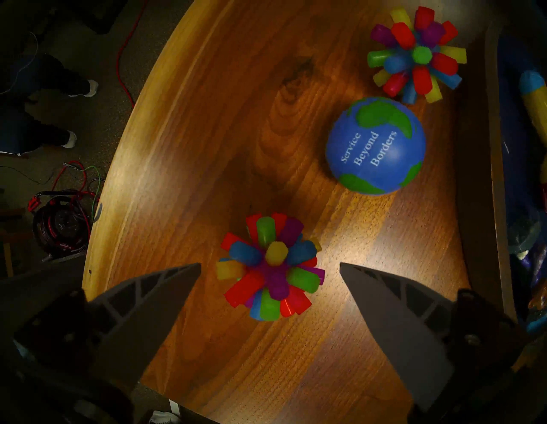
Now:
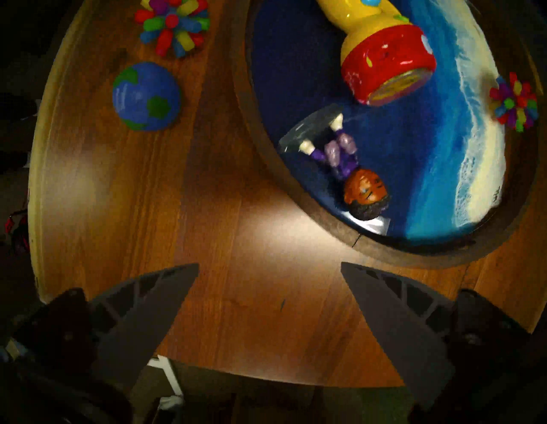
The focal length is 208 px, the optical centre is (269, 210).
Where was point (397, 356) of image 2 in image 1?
on the gripper
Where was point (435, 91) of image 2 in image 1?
out of view
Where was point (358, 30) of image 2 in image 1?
out of view
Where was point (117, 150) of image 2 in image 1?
[280, 196]
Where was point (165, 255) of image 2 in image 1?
[310, 341]
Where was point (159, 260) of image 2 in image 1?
[300, 346]
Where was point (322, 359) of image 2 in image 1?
out of view
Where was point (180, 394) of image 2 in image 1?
[176, 414]
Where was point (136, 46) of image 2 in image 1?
[327, 61]
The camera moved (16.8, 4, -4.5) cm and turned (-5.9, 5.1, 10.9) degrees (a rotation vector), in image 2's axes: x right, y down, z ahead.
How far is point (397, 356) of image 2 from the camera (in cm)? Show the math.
Match in image 1: it moves with the camera, so can't triangulate
Depth ≈ 6.5 cm
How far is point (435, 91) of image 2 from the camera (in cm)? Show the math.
Match in image 1: out of view, so can't triangulate
Depth ≈ 19.4 cm
